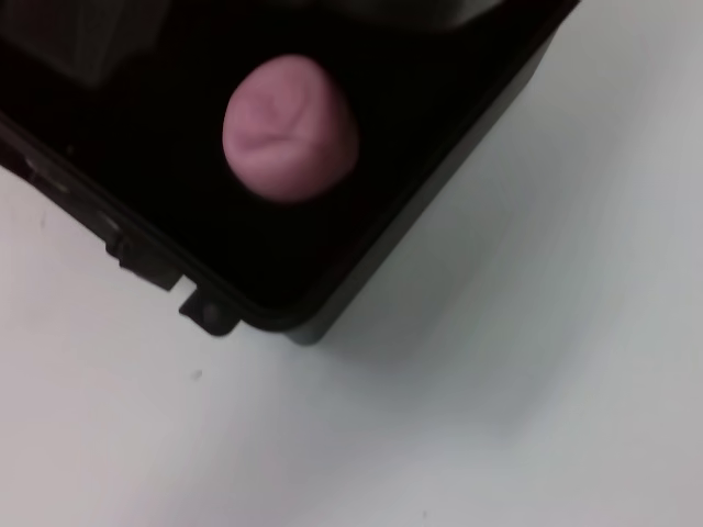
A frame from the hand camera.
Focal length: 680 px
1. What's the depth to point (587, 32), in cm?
approx. 34.7 centimeters
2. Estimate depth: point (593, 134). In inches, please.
approx. 13.2 inches
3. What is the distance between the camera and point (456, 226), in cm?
approx. 33.1 centimeters
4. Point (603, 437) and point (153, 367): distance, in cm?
approx. 21.0 centimeters
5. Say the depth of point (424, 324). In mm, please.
approx. 321 millimeters
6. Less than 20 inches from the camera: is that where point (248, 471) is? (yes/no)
yes
